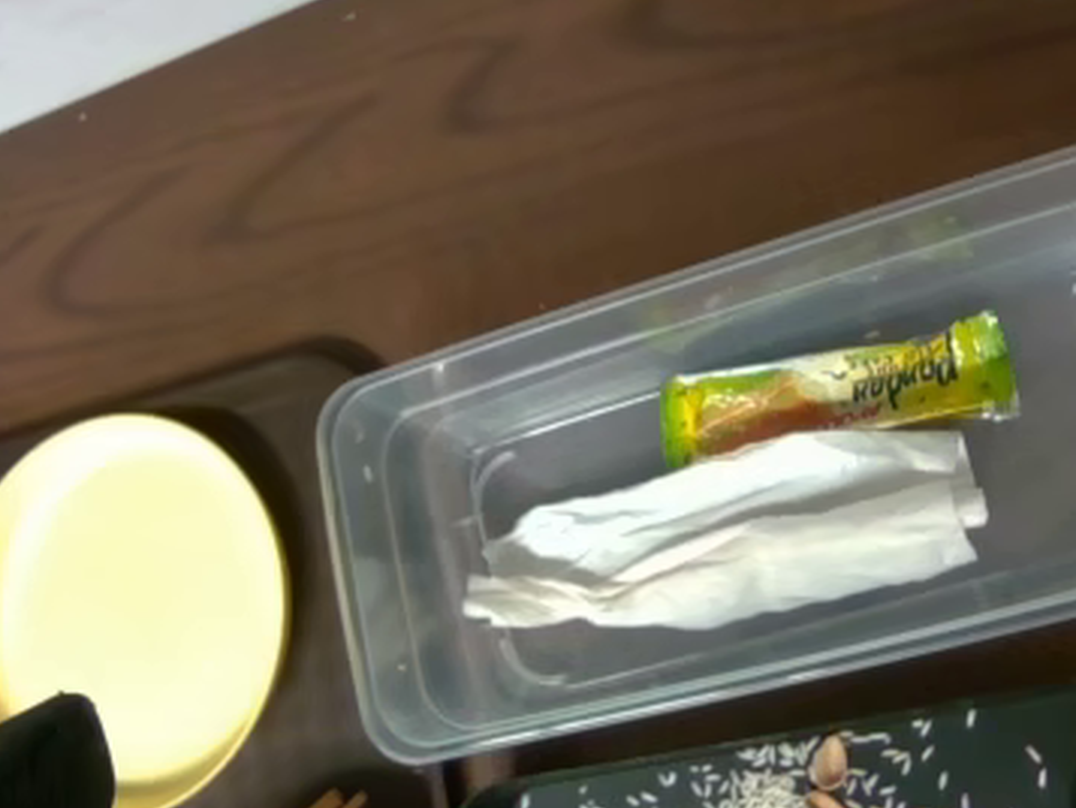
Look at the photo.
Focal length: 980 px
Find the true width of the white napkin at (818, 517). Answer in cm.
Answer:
About 6.2 cm
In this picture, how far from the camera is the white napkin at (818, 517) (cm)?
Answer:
About 35.9 cm
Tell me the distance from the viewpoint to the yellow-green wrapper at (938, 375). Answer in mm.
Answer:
About 364 mm
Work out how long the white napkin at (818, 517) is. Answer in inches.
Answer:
About 7.7 in
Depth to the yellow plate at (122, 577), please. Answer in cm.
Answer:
About 47.2 cm
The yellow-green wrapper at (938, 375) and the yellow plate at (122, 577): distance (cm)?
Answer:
About 38.3 cm
